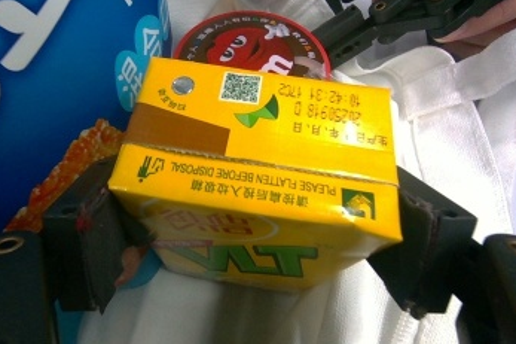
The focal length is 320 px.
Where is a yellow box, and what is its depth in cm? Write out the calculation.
Position in the image: (256, 174)
Endpoints: (118, 159), (396, 198)
Size in the image = √((396 - 118)² + (198 - 159)²) = 281 px
Actual size ≈ 5.6 cm
Depth = focal length × actual size / size in the image = 320 × 5.6 / 281 = 6.4 cm
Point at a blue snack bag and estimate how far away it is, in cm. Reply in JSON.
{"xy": [24, 58], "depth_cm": 6.3}
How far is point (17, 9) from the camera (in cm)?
6.1
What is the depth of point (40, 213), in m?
0.074
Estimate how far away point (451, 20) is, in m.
0.137
